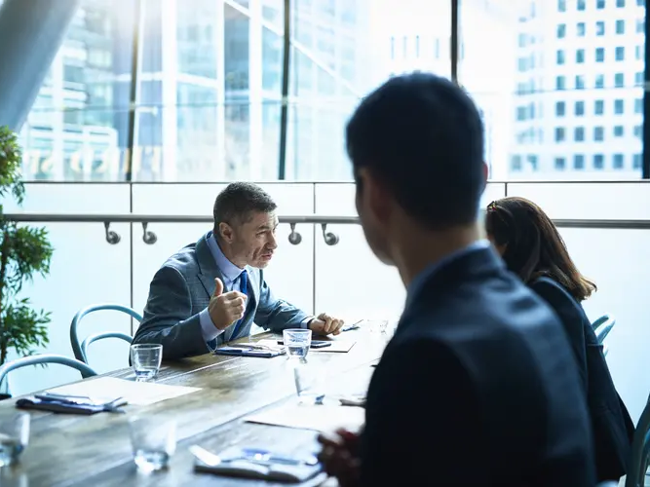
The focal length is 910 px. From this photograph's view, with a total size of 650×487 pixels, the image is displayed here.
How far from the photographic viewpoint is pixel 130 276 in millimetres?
5388

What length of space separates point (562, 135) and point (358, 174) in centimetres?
590

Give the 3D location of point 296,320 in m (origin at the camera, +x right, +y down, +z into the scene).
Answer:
(-0.10, 0.29, 3.36)

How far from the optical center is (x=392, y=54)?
22.5ft

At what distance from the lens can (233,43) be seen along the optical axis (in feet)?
24.4

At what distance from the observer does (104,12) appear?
24.6ft

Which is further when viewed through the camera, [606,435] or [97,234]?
[97,234]

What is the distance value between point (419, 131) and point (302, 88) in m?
5.97

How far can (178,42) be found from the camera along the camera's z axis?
7528 millimetres

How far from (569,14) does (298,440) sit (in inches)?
218

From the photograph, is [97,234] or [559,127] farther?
[559,127]

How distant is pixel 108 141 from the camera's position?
24.5 feet

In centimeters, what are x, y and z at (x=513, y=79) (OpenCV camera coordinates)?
(138, -120, 670)

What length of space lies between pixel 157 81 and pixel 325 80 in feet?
4.78

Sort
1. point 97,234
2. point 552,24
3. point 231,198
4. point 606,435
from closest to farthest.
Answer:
1. point 606,435
2. point 231,198
3. point 97,234
4. point 552,24

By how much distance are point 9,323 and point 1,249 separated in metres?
0.39

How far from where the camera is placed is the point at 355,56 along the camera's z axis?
702 cm

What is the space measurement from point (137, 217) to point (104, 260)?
2.82 ft

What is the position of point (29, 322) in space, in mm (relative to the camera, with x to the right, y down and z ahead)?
(-1559, 419, 4783)

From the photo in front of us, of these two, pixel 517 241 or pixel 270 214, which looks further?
pixel 270 214

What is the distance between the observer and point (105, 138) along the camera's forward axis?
7.47m

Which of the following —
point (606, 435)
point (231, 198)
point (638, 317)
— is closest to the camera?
point (606, 435)

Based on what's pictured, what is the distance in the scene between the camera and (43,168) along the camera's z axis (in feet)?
25.4
